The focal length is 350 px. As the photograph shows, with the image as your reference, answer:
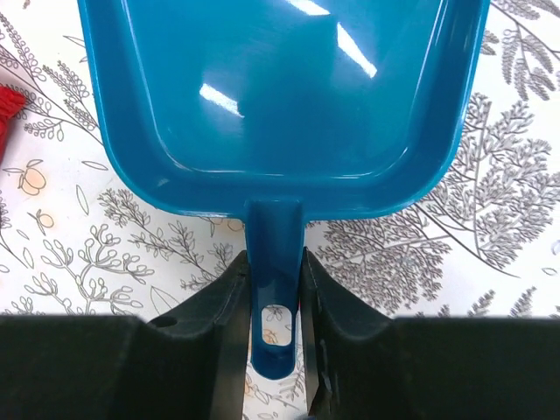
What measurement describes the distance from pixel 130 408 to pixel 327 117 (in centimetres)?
11.4

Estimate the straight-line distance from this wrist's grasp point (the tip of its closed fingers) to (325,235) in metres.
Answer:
0.023

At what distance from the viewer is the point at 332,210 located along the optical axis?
0.400ft

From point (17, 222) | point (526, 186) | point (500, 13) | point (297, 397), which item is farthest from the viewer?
point (297, 397)

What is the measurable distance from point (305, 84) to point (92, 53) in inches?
2.78

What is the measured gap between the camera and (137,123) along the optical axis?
0.126m

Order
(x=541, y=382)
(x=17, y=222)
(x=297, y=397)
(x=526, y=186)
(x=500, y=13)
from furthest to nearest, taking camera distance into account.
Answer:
(x=297, y=397)
(x=17, y=222)
(x=526, y=186)
(x=500, y=13)
(x=541, y=382)

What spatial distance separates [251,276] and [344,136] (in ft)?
0.206

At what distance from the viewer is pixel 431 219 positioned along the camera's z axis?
14.5cm

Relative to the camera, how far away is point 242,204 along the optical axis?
0.126m

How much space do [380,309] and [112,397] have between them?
151 millimetres

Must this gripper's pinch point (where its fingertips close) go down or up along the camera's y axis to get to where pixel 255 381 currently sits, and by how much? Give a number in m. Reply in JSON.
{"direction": "down", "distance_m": 0.075}

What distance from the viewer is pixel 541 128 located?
127mm

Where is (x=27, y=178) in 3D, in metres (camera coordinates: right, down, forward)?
(-0.111, -0.015, 0.149)

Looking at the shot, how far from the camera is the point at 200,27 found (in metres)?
0.119

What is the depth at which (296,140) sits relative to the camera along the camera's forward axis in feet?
0.434

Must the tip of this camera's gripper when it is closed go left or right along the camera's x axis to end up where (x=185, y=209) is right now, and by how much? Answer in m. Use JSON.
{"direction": "left", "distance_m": 0.032}

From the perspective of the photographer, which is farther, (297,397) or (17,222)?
(297,397)

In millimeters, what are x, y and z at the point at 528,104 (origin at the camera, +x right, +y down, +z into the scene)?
(90, -40, 124)

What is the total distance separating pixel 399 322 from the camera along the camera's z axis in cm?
3.4

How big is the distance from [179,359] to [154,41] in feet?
0.373

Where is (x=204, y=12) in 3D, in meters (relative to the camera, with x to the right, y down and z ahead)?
(-0.026, -0.069, 0.117)

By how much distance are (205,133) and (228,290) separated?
0.213 feet

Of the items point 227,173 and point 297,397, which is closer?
point 227,173

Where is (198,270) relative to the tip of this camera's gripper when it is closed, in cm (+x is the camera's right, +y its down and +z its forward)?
(-3.8, 0.8, 1.4)

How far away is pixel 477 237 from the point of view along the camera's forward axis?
0.146 m
